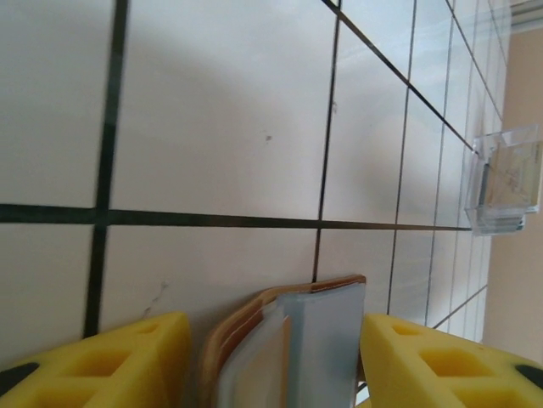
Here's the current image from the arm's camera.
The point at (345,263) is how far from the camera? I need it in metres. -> 0.180 meters.
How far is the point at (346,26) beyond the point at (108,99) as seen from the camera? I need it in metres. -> 0.083 meters.
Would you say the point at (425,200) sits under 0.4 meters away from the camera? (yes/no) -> Yes.
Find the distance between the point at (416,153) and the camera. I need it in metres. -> 0.255 meters.
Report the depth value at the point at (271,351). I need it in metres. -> 0.120 meters.
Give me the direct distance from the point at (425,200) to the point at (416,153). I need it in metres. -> 0.047 meters.
